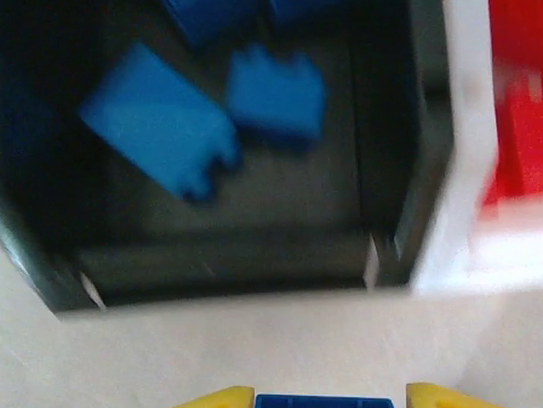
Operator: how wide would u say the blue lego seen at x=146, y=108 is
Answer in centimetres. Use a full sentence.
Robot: Side to side, the width of the blue lego seen at x=146, y=108 is about 3.1 centimetres.
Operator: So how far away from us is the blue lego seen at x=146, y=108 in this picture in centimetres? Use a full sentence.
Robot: In camera coordinates, the blue lego seen at x=146, y=108 has a depth of 15.5 centimetres.
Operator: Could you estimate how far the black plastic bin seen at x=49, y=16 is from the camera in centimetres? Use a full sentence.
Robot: The scene depth at the black plastic bin seen at x=49, y=16 is 13.7 centimetres.
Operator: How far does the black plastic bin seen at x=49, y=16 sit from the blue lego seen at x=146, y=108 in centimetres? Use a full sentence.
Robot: distance from the blue lego seen at x=146, y=108 to the black plastic bin seen at x=49, y=16 is roughly 3.6 centimetres
